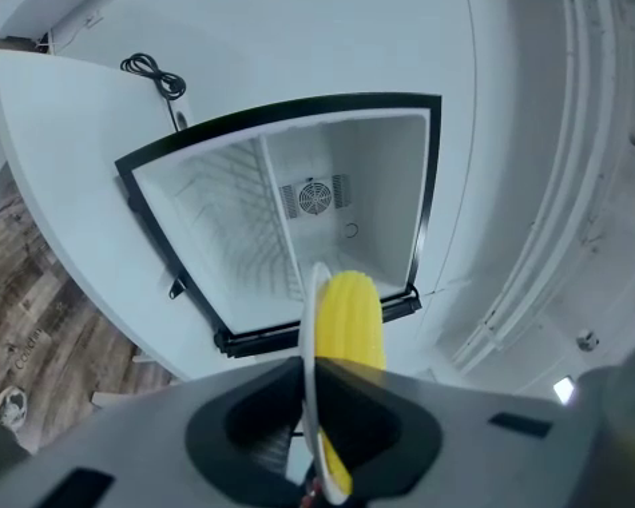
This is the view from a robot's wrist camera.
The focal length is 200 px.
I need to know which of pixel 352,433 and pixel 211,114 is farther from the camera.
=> I'd go with pixel 211,114.
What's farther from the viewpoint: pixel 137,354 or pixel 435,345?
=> It's pixel 435,345.
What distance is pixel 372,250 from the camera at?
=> Its depth is about 55.1 centimetres.
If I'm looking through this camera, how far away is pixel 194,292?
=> Approximately 32.9 centimetres.
